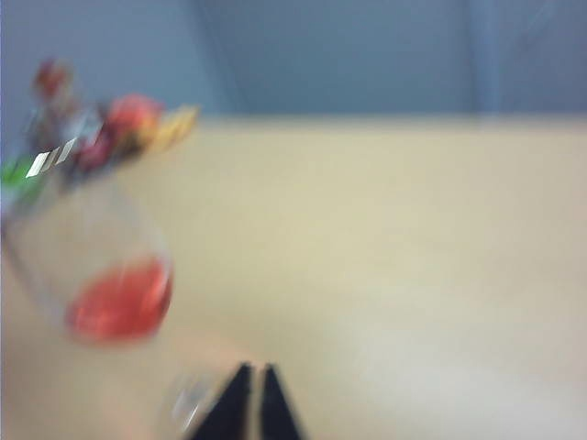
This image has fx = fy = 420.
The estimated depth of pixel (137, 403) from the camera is 37.3 cm.
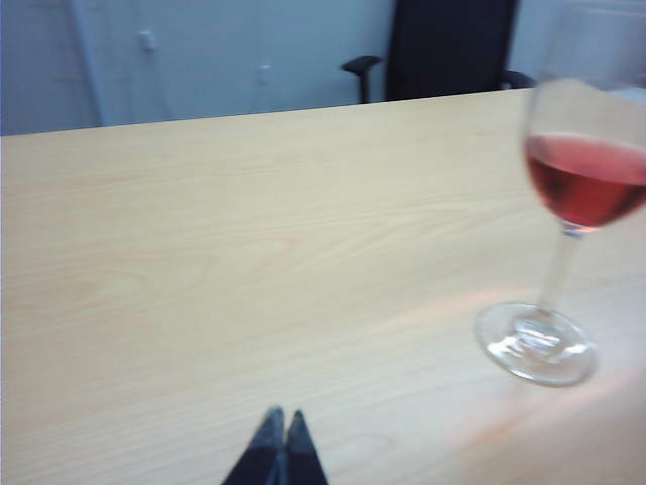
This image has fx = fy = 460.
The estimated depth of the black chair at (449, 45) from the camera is 177.5 cm.
